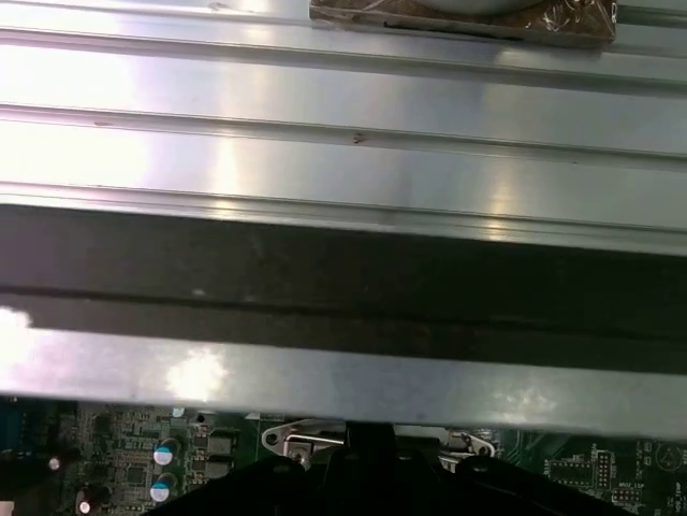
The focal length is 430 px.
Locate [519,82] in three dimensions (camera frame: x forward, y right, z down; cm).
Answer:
(22.6, 9.5, -9.6)

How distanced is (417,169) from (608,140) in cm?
10.4

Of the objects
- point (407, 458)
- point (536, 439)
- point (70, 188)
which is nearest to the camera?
point (407, 458)

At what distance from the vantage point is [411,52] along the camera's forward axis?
8.78 inches

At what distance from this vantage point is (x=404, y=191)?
0.742 feet

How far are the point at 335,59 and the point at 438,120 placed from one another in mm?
63

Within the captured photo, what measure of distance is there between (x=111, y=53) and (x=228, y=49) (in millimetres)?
61

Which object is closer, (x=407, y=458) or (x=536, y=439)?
(x=407, y=458)

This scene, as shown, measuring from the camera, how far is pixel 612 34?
0.706ft

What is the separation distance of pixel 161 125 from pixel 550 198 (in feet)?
0.688

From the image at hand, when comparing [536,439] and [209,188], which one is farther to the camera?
[209,188]

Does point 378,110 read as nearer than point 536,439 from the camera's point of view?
No

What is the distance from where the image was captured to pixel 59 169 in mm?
218

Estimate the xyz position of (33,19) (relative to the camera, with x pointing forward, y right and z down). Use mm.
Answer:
(218, -159, -125)

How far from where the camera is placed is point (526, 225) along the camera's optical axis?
8.96 inches

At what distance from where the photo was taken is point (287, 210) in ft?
0.737

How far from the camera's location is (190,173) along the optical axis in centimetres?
22.1

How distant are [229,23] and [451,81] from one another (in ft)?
0.397

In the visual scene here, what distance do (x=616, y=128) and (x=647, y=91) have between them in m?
0.026

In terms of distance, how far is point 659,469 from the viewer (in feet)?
0.622

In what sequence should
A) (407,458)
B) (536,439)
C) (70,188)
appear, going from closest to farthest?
(407,458) < (536,439) < (70,188)

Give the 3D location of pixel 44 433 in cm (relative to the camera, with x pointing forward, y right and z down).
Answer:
(18.3, -12.9, 7.4)

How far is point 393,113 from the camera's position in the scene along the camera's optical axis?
22.4 centimetres
